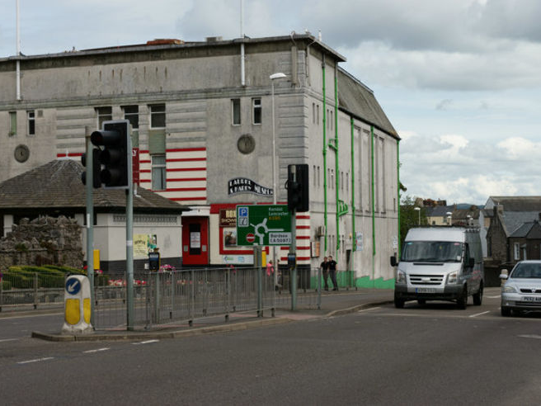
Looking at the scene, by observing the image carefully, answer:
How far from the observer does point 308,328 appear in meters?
20.5

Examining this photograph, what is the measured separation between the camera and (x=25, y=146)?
177 ft

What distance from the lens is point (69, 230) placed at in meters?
41.5

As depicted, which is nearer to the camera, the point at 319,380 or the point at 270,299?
the point at 319,380

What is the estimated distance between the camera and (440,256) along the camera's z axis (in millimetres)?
28807

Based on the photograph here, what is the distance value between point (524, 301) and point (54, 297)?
14.6 meters

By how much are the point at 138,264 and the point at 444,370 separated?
3184 centimetres

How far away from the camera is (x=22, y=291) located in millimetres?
28973

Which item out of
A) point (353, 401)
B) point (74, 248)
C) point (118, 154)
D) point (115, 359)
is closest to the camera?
point (353, 401)

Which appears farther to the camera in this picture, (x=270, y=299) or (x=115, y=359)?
(x=270, y=299)

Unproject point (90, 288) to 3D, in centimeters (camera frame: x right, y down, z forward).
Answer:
(-334, 158, 1757)

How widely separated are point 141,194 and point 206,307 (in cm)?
2657

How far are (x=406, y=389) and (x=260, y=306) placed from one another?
11.8m

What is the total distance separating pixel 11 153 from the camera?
5432cm

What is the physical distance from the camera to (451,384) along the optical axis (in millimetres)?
11666

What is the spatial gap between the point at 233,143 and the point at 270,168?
2437 mm

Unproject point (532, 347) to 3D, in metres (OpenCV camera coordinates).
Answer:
(4.59, 2.54, 16.69)

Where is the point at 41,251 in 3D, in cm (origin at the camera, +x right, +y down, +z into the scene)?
(-951, 200, 3940)

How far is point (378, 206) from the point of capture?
67.2 m

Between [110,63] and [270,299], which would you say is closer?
[270,299]

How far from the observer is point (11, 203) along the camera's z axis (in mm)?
43845

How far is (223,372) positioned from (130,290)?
552 cm

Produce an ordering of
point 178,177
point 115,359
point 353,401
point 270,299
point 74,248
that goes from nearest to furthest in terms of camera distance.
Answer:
point 353,401, point 115,359, point 270,299, point 74,248, point 178,177
